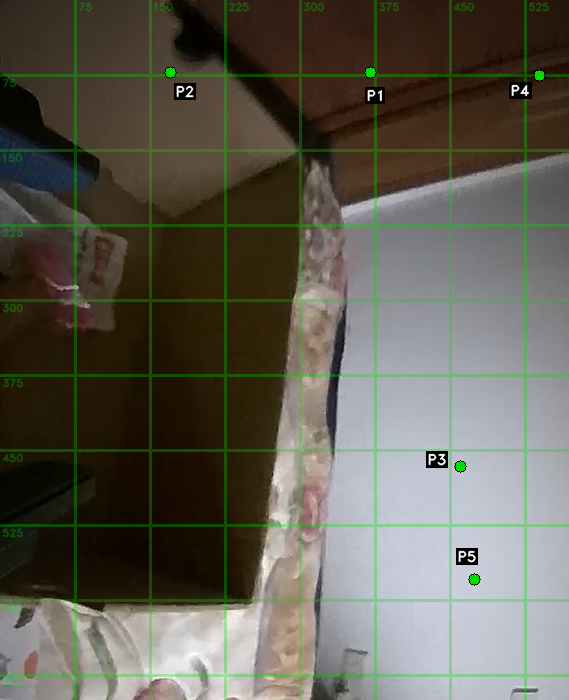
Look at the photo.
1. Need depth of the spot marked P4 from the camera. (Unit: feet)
Roughly 2.9 feet from the viewpoint.
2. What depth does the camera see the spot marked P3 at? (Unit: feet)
I'd say 5.6 feet.
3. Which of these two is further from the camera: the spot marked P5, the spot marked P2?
My answer is the spot marked P5.
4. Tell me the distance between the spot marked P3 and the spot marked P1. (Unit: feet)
Around 4.2 feet, point to point.
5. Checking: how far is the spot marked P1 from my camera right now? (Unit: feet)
I'd say 3.1 feet.
